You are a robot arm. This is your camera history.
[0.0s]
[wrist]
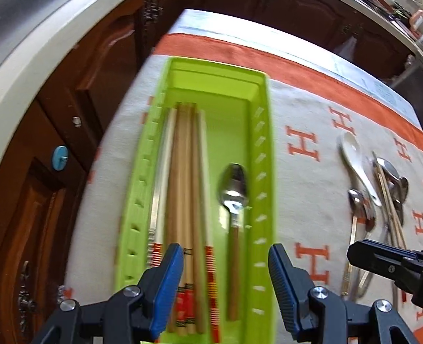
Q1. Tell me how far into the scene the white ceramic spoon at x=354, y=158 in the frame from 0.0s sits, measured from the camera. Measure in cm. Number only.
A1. 27.3

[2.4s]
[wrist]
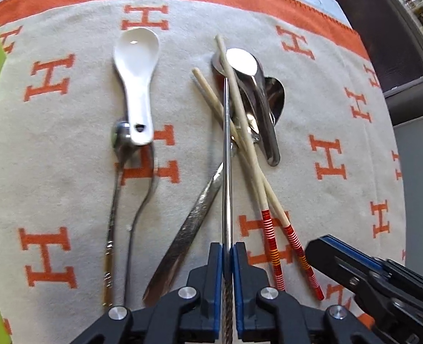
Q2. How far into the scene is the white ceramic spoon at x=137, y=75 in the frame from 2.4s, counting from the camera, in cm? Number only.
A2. 16.3

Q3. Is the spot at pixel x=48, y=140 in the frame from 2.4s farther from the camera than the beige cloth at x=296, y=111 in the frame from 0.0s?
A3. No.

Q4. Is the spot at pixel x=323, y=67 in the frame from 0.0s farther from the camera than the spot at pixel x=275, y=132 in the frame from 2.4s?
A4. Yes.

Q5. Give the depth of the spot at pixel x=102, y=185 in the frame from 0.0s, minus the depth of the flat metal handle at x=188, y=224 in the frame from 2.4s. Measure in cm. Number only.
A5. 4.9

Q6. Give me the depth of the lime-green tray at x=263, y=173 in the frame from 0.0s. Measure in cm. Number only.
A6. 20.5

